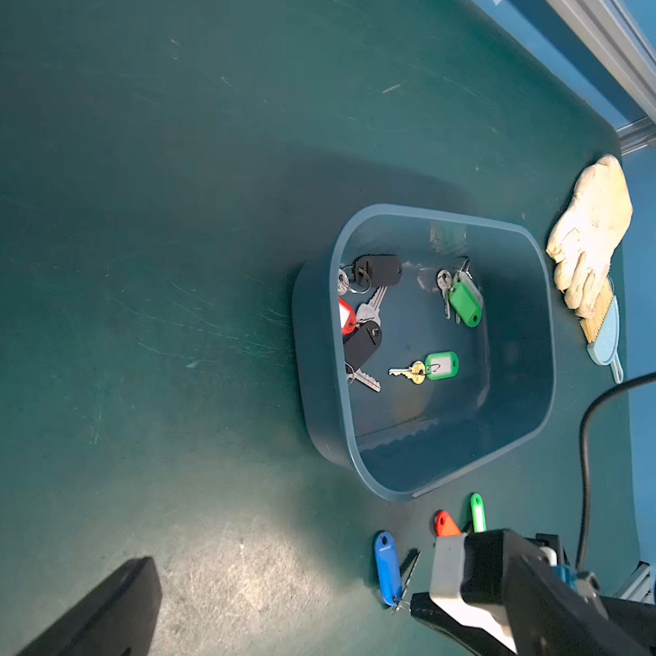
the black-tagged key at (376, 269) offset from gripper (L/R): Right 3.4 centimeters
the green-tagged key at (442, 363) offset from gripper (L/R): Right 9.8 centimeters
tool tip to the black-tagged key at (376, 269) along axis: 21.6 centimeters
